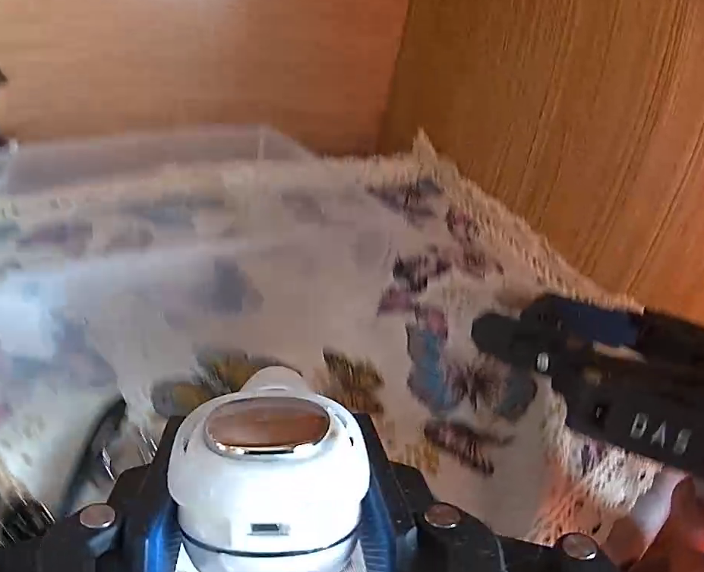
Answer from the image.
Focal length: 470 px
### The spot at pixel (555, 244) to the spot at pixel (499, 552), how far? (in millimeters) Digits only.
372

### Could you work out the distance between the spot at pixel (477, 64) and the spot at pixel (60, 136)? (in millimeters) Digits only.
407

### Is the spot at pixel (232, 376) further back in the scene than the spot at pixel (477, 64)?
nope

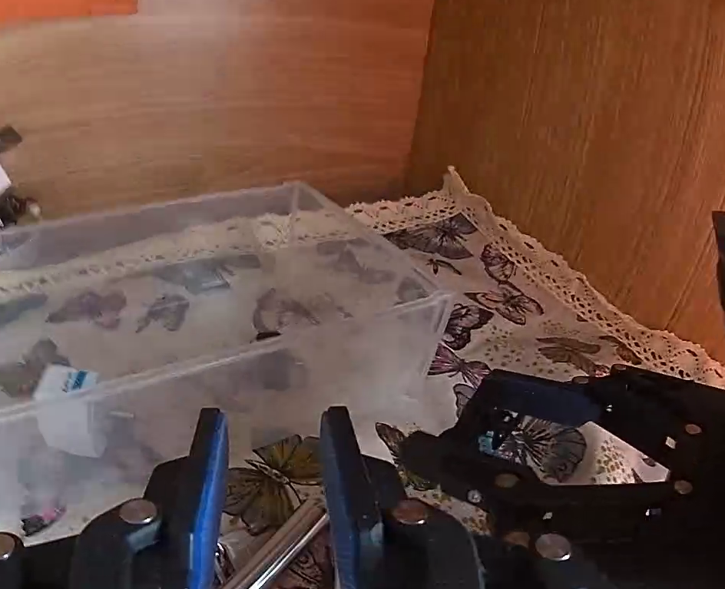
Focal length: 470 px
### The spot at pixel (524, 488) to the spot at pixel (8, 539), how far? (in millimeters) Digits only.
135

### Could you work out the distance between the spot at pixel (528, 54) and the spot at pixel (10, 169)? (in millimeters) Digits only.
472

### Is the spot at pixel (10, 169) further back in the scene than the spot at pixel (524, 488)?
yep

